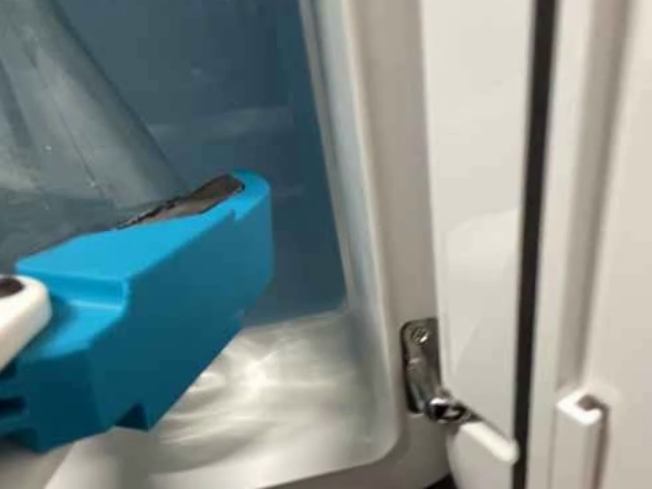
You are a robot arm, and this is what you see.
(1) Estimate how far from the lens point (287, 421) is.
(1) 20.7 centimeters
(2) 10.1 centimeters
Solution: 1
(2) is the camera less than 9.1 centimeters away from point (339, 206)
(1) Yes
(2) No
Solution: 2
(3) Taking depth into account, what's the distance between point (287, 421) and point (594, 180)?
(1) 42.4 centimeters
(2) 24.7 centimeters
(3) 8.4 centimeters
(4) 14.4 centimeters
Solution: 4
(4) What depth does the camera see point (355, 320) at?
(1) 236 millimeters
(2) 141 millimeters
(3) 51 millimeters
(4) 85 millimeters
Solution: 1
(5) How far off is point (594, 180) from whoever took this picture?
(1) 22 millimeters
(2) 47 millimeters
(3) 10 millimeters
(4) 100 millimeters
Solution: 4
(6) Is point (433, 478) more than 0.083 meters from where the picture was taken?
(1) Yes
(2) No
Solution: 1
